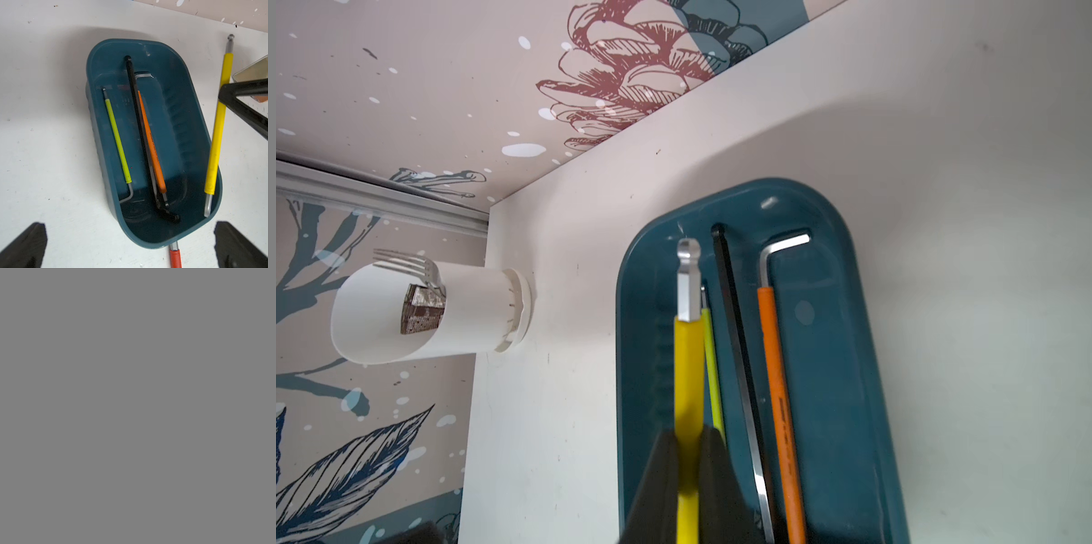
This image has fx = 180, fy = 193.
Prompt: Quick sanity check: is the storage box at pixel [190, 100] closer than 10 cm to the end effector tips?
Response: No.

